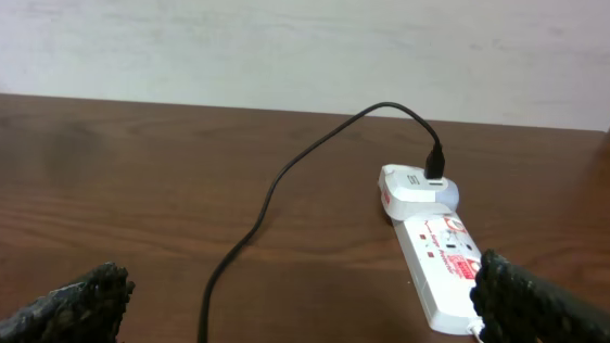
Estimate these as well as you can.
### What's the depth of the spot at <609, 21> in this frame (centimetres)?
It's about 55.2cm away.

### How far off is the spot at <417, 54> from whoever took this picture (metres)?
Its depth is about 0.574m.

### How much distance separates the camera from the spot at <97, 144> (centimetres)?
Around 47.0cm.

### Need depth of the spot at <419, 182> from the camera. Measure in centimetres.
Around 34.7cm.

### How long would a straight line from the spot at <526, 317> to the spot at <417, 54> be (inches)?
Around 22.2in, point to point.

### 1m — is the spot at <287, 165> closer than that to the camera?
Yep.

